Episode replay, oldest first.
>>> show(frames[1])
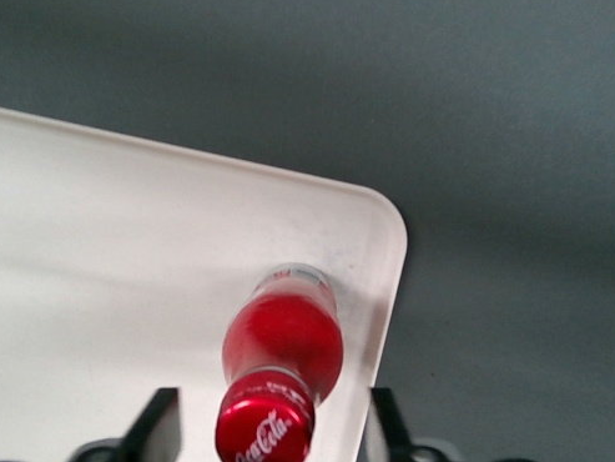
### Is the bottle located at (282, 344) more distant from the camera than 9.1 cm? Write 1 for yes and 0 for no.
1

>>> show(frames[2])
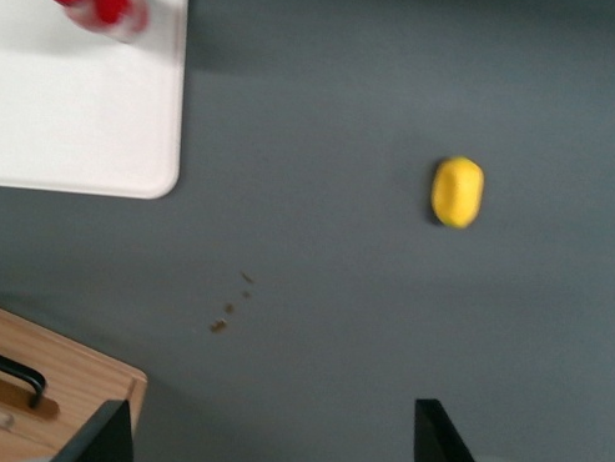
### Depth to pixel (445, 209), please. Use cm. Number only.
56.3

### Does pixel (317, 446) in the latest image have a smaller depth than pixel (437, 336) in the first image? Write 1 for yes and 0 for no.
0

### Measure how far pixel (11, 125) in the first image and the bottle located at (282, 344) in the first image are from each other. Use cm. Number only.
25.1

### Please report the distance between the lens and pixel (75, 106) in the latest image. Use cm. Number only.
49.8

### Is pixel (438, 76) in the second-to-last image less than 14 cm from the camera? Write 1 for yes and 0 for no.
0

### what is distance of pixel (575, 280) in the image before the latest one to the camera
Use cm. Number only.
31.6

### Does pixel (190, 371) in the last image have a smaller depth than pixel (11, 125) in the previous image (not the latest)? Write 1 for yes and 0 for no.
0

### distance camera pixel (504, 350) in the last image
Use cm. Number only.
68.0

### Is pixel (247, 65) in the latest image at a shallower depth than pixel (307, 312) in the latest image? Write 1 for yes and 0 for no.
1

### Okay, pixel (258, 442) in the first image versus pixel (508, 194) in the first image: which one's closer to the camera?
pixel (258, 442) in the first image

